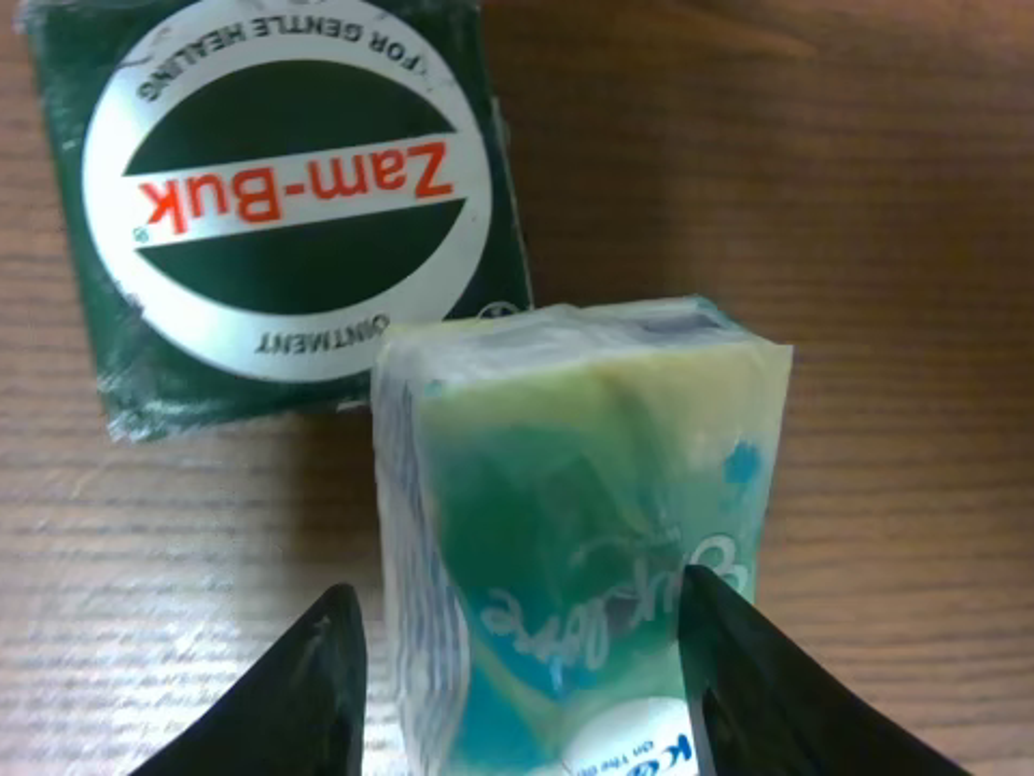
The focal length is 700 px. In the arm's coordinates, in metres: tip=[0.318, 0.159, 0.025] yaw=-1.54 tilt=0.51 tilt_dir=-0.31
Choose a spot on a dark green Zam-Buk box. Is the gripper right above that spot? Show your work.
Dark green Zam-Buk box: pixel (278, 149)
Where the gripper would land: (503, 642)
Error right in the picture ~ -0.031 m
Error up in the picture ~ 0.068 m
Picture right, in the arm's axes = (cos(yaw), sin(yaw)) = (cos(-1.54), sin(-1.54)) = (0.031, -1.000)
Picture up, in the arm's axes = (-sin(yaw), cos(yaw)) = (1.000, 0.031)
Move = error right * picture right + error up * picture up = -0.031 * (0.031, -1.000) + 0.068 * (1.000, 0.031) = (0.067, 0.033) m
Goal = tip + move = (0.318, 0.159) + (0.067, 0.033) = (0.385, 0.192) m
Distance to move = sqrt(0.067**2 + 0.033**2) = 0.075 m
Lined up (within 0.02 m)? 0.075 >= 0.02, so no
